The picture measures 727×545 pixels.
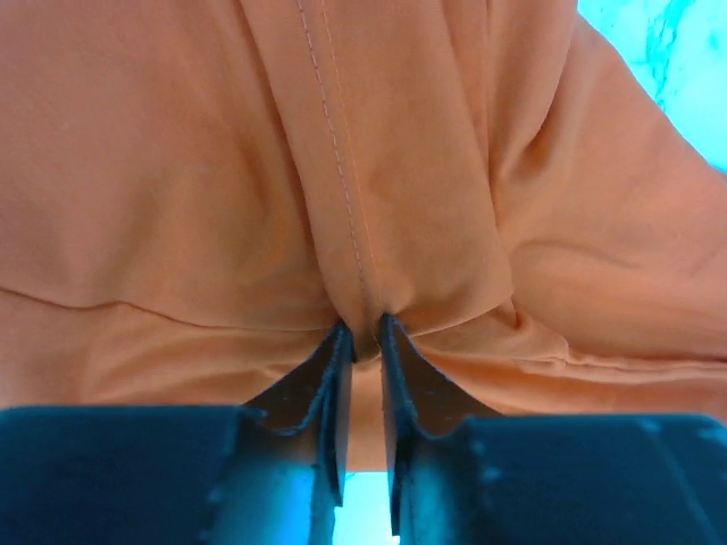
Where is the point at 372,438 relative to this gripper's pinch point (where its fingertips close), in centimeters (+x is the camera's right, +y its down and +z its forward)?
(0.2, 4.5, 2.1)

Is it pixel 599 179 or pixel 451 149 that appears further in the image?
pixel 599 179

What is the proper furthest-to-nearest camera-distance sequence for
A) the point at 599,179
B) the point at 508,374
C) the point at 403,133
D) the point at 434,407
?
the point at 508,374 > the point at 599,179 > the point at 403,133 > the point at 434,407

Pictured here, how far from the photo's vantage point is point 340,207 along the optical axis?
4.97 inches

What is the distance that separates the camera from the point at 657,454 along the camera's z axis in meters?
0.032

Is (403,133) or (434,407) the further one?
(403,133)

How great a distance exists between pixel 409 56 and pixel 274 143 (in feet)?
0.137

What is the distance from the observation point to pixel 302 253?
134mm

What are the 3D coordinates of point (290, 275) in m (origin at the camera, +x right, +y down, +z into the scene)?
(-0.024, 0.000, 0.136)

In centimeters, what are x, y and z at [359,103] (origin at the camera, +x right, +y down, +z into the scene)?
(-0.3, -4.5, 11.8)

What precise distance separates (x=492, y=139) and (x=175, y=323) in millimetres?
108

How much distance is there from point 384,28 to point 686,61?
114 millimetres

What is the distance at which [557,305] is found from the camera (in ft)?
0.548

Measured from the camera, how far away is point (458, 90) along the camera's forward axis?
0.119 metres

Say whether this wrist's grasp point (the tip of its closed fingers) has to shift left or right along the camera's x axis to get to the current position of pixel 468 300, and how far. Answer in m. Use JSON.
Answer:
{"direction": "right", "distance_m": 0.034}

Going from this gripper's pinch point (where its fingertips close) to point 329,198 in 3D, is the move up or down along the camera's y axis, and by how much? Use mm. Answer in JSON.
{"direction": "up", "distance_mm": 40}

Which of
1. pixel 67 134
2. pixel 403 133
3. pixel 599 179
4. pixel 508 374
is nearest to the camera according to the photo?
pixel 67 134

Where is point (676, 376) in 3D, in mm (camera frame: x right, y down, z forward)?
(138, 46, 199)

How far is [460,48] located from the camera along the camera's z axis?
117mm

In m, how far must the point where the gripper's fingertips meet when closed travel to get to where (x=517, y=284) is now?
0.057

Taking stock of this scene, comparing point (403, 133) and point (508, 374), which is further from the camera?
point (508, 374)

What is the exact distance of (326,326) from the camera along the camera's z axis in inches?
5.76

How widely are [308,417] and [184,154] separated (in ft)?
0.259

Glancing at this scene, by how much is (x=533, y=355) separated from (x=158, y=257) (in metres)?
0.134

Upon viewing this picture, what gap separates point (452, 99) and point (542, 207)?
0.160 ft

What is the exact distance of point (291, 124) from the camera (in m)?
0.114

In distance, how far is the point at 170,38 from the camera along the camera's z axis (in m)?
0.103
